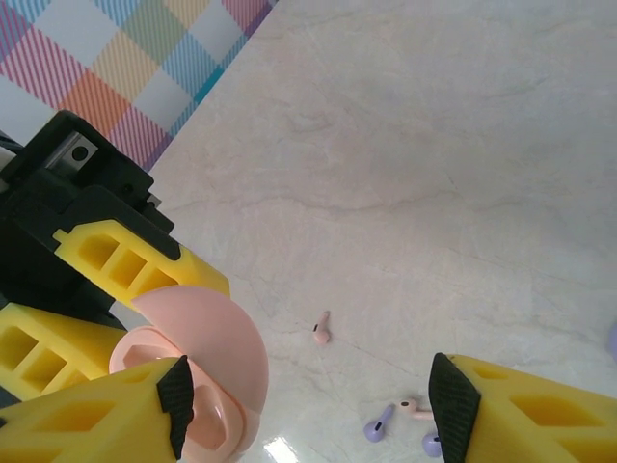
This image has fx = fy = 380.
- After flipping this image so top swaps with bottom, is the pink charging case near 198,322 on the left or right?
A) left
B) right
- A
- As the wrist camera sees it, which direction, right or left, brings the gripper toward contact with the lilac earbud near 376,428?
A) right
B) left
- A
